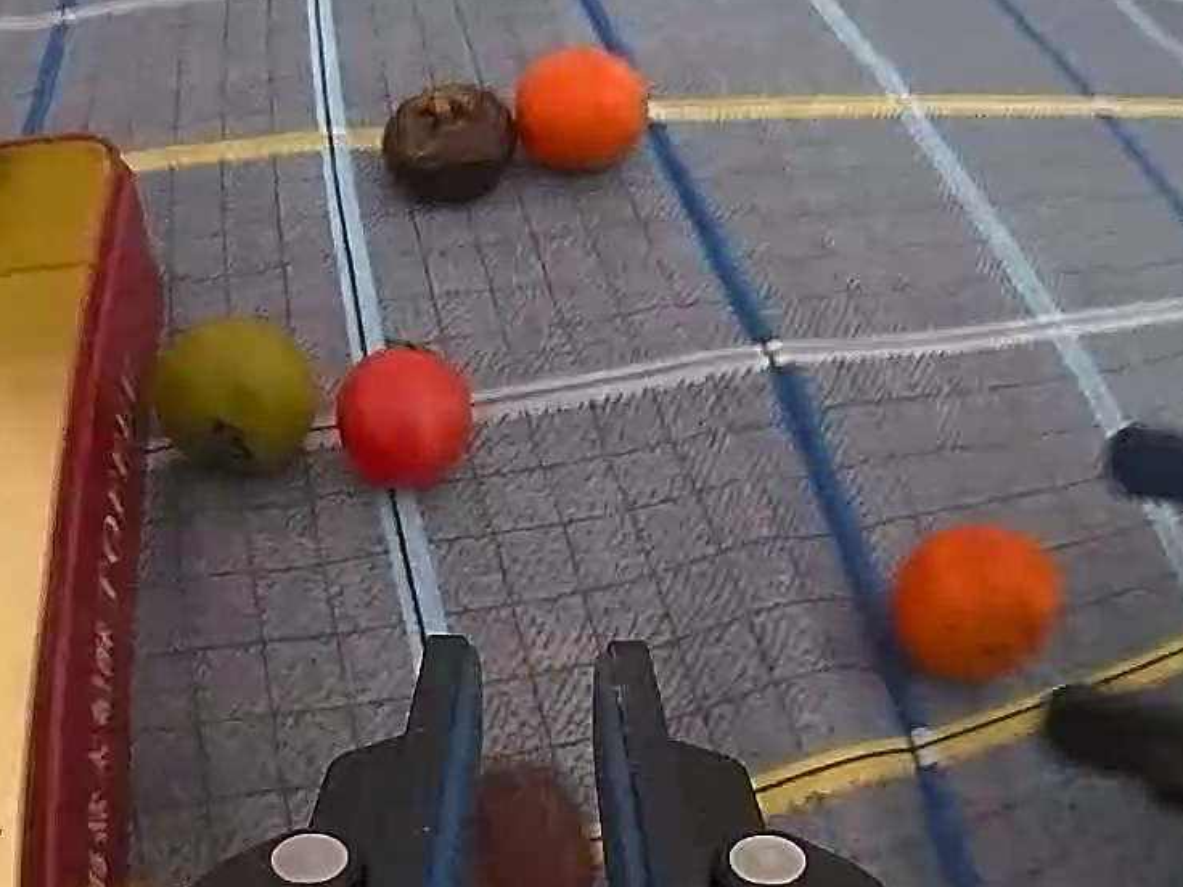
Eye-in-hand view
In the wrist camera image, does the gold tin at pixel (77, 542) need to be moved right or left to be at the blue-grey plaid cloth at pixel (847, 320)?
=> right
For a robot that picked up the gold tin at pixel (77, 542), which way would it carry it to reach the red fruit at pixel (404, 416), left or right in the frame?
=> right
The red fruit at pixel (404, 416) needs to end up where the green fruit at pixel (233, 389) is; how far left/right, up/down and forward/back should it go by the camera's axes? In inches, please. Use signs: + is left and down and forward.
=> 1.5, -0.2, -0.2
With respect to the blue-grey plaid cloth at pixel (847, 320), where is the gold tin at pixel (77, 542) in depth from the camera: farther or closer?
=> closer
